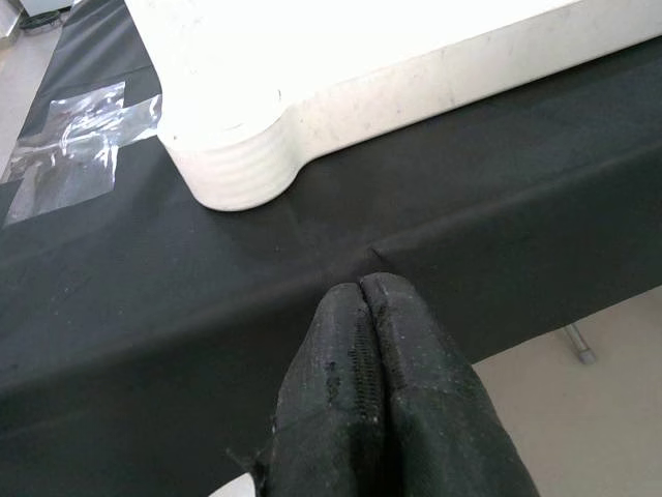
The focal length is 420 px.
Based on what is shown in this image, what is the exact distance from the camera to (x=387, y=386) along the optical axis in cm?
6.0

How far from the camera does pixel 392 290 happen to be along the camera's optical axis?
7.9 cm

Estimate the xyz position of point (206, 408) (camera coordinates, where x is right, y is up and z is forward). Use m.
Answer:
(-0.034, -0.042, 0.111)

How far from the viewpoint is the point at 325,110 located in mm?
197

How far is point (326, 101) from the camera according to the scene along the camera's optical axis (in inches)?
7.67

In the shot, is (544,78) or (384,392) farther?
(544,78)

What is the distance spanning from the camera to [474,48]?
201mm

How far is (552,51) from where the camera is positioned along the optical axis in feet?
0.702

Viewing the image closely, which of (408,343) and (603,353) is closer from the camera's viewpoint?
(408,343)

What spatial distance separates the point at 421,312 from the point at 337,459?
0.100 ft

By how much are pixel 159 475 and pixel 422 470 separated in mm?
102

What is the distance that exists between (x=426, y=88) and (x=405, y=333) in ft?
0.567

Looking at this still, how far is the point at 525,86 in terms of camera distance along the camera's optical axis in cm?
22.5

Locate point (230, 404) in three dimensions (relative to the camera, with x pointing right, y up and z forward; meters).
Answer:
(-0.028, -0.042, 0.112)

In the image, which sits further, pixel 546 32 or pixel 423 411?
pixel 546 32

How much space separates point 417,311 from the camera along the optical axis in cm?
7.2
